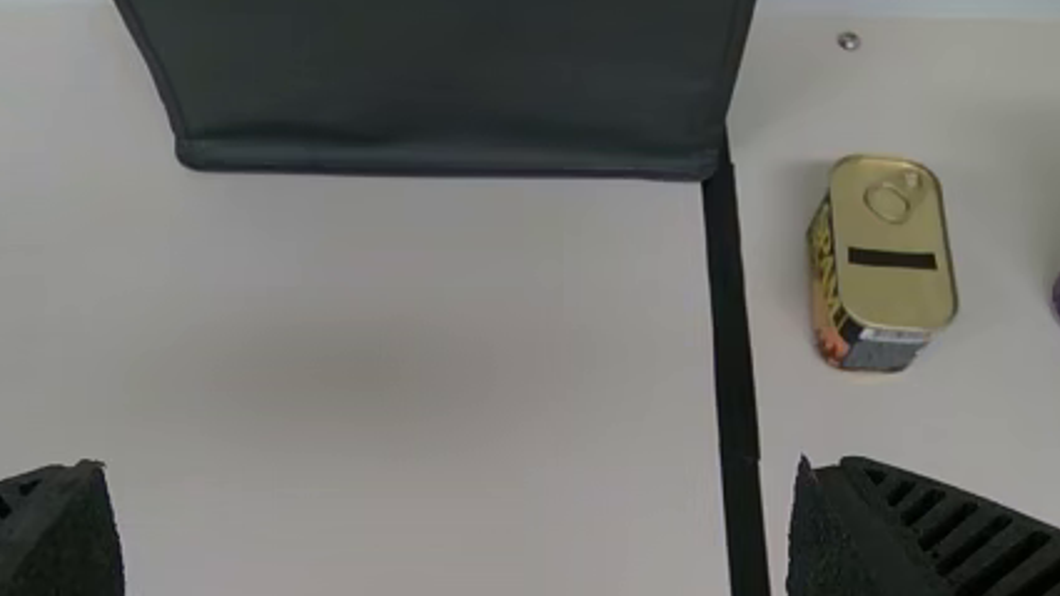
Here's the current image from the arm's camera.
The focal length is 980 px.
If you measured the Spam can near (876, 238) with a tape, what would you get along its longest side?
11.0 cm
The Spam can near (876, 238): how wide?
6.5 cm
